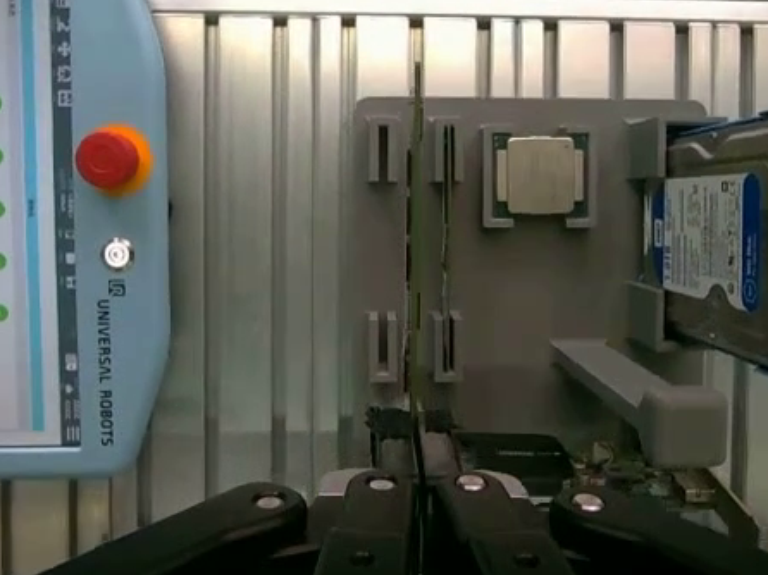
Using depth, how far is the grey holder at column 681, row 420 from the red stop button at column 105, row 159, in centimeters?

Estimated: 28.5 cm.

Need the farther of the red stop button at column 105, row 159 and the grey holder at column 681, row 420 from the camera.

The red stop button is deeper.

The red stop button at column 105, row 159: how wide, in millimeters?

About 30 mm, judging by the image.

